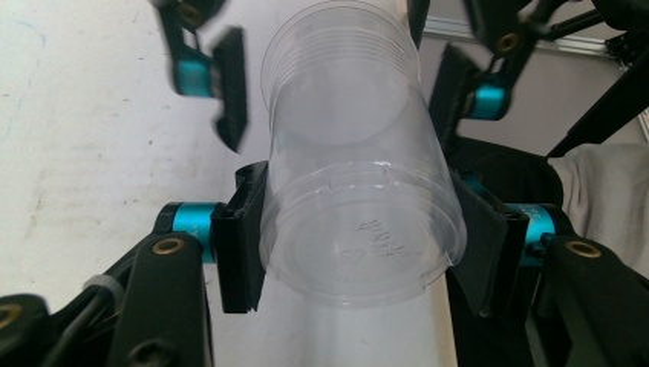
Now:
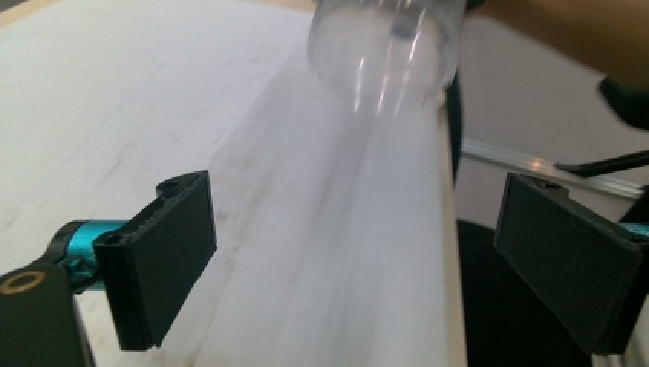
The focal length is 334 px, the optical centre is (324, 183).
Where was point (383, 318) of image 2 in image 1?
[373, 319]
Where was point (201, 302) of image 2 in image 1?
hidden
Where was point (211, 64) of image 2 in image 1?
[110, 24]
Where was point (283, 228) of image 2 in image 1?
hidden
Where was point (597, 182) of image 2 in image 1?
[563, 44]
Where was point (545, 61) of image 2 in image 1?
out of view
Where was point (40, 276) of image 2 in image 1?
on the gripper
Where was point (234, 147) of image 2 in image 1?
[173, 148]
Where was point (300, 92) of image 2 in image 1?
hidden
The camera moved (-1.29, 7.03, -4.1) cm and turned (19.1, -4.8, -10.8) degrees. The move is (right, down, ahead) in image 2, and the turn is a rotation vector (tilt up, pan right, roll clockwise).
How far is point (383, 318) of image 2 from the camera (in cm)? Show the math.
Same point in image 1: (373, 319)
Lens distortion: small
With the camera's turn undone = (373, 319) rotated by (-19.1, 4.8, 10.8) degrees = (372, 492)
Disparity in y = 492 − 318 = 174 px
Pixels from centre = 492 − 183 = 309 px
Depth = (focal length × move down − pixels from centre × move ahead) ÷ disparity = (334 × 7.03 − 309 × (-4.1)) ÷ 174 = (2348.02 − (-1266.9)) ÷ 174 = 3614.92 ÷ 174 = 20.8 cm
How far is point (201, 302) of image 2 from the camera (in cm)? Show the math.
Same point in image 1: hidden, so can't triangulate
Depth ≈ 20.1 cm
